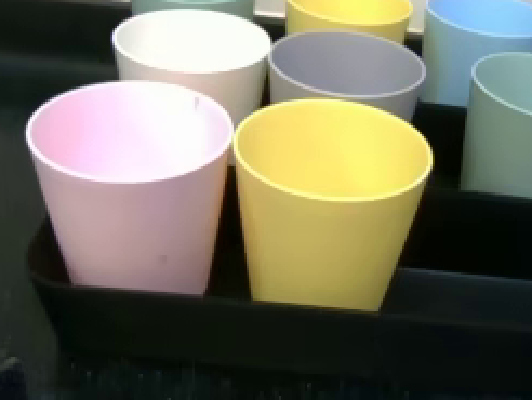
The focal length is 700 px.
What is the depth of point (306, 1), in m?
0.430
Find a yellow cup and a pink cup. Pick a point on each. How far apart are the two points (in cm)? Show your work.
Yellow cup: at (331, 156), depth ~ 29.3 cm
Pink cup: at (126, 137), depth ~ 28.7 cm
Offset across the image ~ 8.5 cm
Depth offset = 29.3 - 28.7 = 0.6 cm
Distance = sqrt(offset across the image**2 + depth offset**2) = sqrt(8.5**2 + 0.6**2) = 8.5 cm
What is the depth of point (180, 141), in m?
0.290
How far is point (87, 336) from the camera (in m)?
0.273
